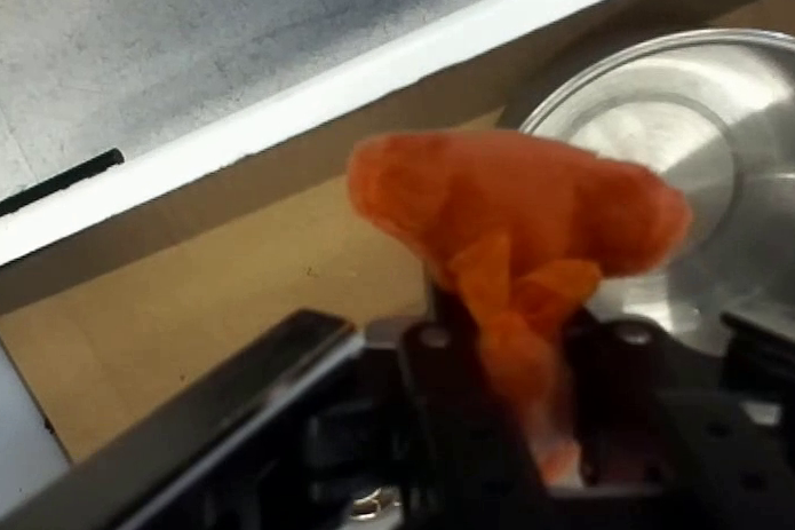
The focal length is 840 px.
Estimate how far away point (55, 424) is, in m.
0.33
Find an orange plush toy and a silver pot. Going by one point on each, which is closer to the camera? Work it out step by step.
Orange plush toy: at (529, 216), depth ≈ 14.5 cm
Silver pot: at (732, 108), depth ≈ 23.6 cm
Compare the depths: 14.5 < 23.6
Closer to the camera: orange plush toy
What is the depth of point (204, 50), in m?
0.79
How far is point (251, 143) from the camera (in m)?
0.23
